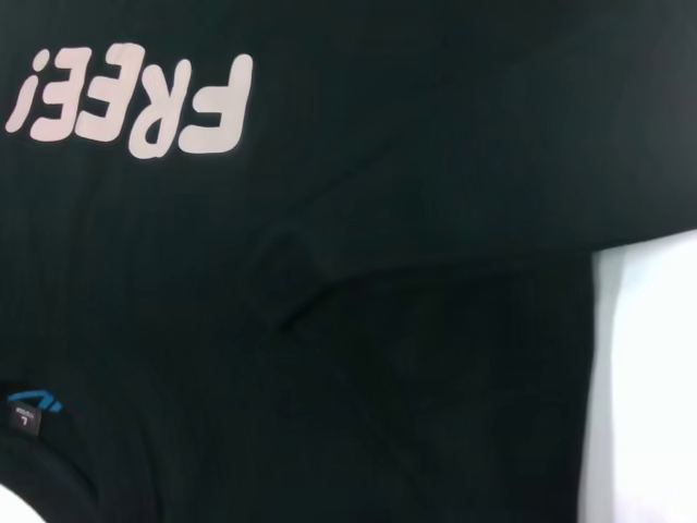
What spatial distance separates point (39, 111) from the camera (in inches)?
14.56

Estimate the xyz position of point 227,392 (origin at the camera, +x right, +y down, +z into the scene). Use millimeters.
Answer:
(-52, 52, 266)

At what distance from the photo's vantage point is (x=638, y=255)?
206 millimetres

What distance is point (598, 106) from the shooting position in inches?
8.66

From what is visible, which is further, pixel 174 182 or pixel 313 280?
pixel 174 182

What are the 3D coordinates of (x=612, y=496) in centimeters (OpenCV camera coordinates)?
(7.6, 6.8, 19.6)

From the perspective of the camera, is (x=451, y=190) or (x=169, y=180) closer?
(x=451, y=190)

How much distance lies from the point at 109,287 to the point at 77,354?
0.116ft

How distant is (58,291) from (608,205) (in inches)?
10.12

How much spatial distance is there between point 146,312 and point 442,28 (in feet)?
0.572

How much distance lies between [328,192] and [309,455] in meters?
0.102

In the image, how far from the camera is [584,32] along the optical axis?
22.8 centimetres

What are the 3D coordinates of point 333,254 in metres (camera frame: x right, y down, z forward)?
(-0.008, -0.004, 0.256)

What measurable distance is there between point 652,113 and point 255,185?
0.509 ft

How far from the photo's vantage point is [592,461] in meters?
0.200

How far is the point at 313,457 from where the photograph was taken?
0.797ft

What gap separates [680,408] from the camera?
0.192 meters

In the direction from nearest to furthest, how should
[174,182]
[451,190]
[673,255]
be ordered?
1. [673,255]
2. [451,190]
3. [174,182]

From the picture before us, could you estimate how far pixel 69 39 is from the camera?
0.371 metres

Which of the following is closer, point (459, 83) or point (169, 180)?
point (459, 83)

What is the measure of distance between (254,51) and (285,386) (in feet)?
0.499

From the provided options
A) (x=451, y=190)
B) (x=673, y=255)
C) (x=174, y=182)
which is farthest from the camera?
(x=174, y=182)

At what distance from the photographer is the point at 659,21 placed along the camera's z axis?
21.8cm
